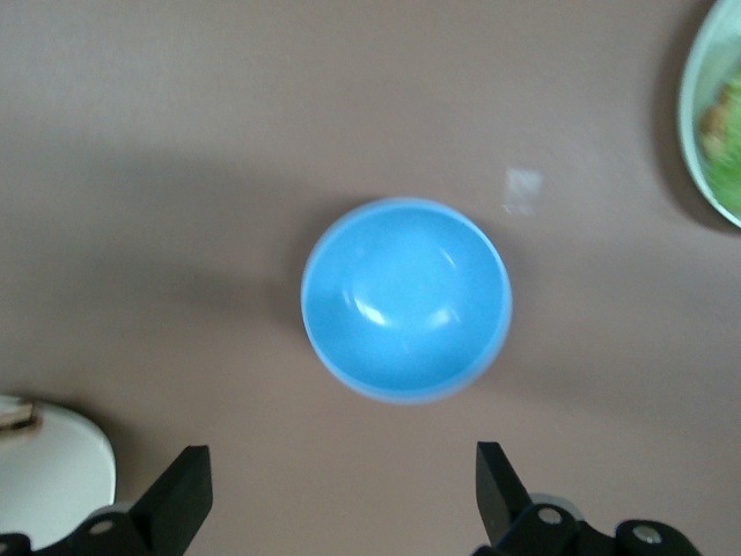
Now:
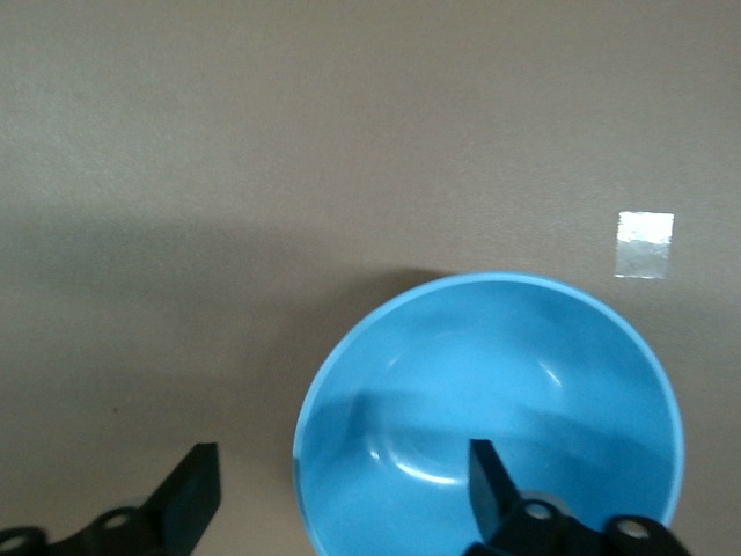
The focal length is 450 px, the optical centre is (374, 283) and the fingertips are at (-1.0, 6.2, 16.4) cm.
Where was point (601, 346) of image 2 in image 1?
[472, 248]
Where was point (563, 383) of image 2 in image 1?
[455, 270]
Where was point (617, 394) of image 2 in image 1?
[480, 277]
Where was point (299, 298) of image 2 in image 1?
[305, 212]
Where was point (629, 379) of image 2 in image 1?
[486, 270]
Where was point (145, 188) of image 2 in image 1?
[217, 139]
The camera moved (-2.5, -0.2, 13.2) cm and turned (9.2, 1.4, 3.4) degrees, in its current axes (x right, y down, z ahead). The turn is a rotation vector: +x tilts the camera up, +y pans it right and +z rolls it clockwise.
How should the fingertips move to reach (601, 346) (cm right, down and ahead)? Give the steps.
Match in image 1: (472, 248)
Lens distortion: small
Without the rotation = (472, 248) rotated by (-9.2, -1.4, -3.4) degrees = (460, 315)
Parallax in x = 460 - 601 = -141 px
Pixels from centre = 460 - 374 = 86 px
Depth = (focal length * move right - pixels from centre * move ahead) / parallax = (450 * (-2.5) - 86 * 13.2) / (-141) = (-1125 - 1135.2) / (-141) = -2260.2 / (-141) = 16.0 cm
Right of the camera = (x - centre x) * depth / focal length = (601 - 374) * 16.0 / 450 = 8.1 cm
Down from the camera = (y - centre y) * depth / focal length = (346 - 283) * 16.0 / 450 = 2.2 cm
Offset = (right, down, depth) - fingertips = (8.1, 2.2, 16.0) - (-1.0, 6.2, 16.4) = (9.1, -4.0, -0.4) cm
Between the fingers? no
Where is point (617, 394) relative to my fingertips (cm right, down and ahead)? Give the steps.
Match in image 1: (480, 277)
Lens distortion: small
Without the rotation = (480, 277) rotated by (-9.2, -1.4, -3.4) degrees = (471, 344)
Parallax in x = 471 - 617 = -146 px
Pixels from centre = 471 - 374 = 97 px
Depth = (focal length * move right - pixels from centre * move ahead) / parallax = (450 * (-2.5) - 97 * 13.2) / (-146) = (-1125 - 1280.4) / (-146) = -2405.4 / (-146) = 16.5 cm
Right of the camera ≈ 9.1 cm
Down from the camera ≈ 4.1 cm
Offset = (right, down, depth) - fingertips = (9.1, 4.1, 16.5) - (-1.0, 6.2, 16.4) = (10.1, -2.1, 0.1) cm
Between the fingers? no
